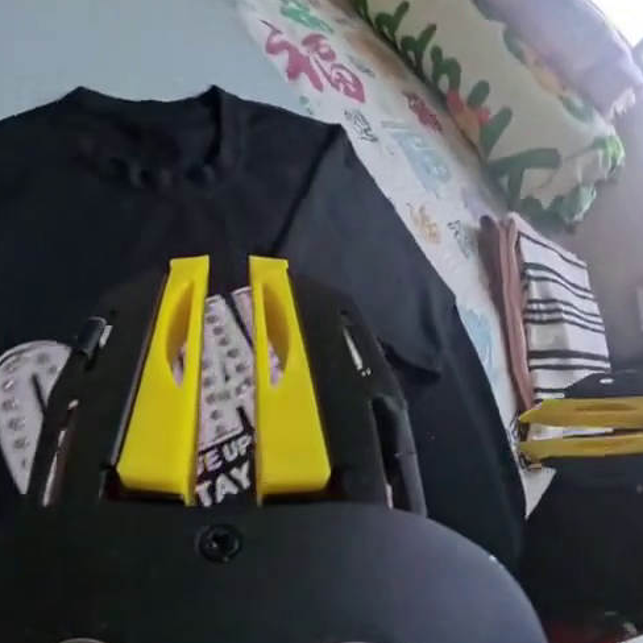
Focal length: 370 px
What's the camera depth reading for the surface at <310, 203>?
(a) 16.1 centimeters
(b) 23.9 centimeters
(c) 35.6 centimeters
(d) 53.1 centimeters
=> d
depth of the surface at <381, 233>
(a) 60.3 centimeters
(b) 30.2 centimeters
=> a
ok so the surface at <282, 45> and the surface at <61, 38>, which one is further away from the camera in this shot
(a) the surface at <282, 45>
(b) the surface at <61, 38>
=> a
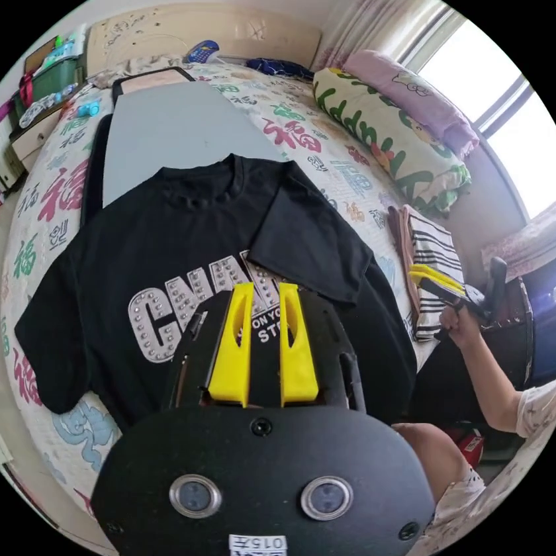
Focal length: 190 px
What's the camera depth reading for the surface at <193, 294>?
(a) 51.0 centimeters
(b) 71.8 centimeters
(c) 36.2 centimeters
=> c
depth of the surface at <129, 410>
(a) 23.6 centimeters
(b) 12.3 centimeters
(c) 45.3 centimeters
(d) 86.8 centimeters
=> a
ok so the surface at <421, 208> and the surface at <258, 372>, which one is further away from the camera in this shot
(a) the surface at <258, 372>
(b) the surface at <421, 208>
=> b
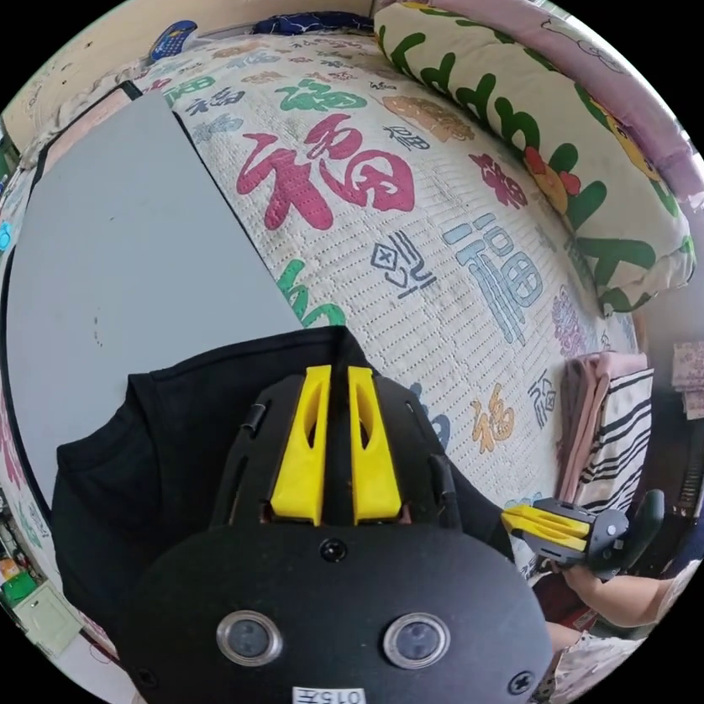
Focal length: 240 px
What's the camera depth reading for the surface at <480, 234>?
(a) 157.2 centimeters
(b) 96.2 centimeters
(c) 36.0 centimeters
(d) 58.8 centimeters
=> c
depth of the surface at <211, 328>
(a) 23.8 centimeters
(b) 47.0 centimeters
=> a
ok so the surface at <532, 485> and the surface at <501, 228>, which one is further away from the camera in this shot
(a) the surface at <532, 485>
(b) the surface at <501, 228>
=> b
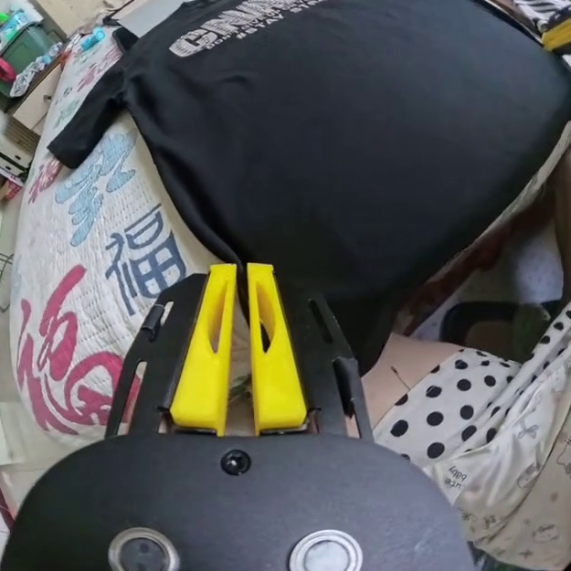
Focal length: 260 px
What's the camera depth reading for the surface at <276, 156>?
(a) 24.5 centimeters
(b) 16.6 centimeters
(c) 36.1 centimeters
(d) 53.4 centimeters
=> a
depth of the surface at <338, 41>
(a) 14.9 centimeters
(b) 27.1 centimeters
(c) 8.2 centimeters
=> b
